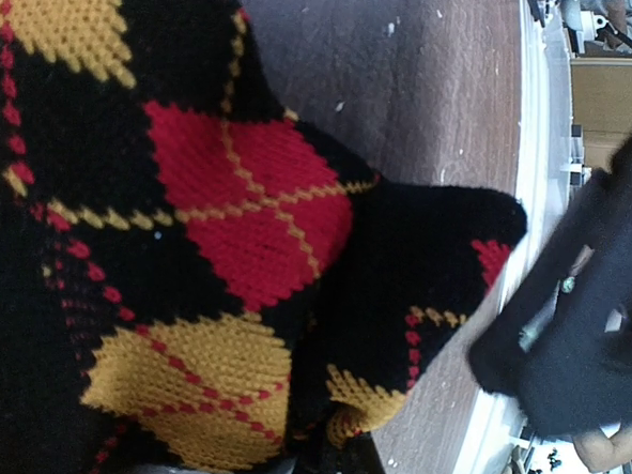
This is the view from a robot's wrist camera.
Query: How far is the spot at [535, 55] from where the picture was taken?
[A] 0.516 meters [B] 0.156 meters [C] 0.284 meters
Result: [C] 0.284 meters
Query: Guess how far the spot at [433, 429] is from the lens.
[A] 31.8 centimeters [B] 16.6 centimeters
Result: [B] 16.6 centimeters
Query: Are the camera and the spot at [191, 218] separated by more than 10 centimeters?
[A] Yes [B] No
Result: [B] No
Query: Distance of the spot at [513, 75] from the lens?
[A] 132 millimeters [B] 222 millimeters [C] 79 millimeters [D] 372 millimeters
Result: [B] 222 millimeters
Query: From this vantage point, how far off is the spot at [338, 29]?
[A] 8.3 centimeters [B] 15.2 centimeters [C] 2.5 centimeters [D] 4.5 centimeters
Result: [A] 8.3 centimeters
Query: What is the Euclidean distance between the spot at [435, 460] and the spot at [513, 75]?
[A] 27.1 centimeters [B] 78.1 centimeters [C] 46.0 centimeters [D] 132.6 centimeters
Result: [A] 27.1 centimeters
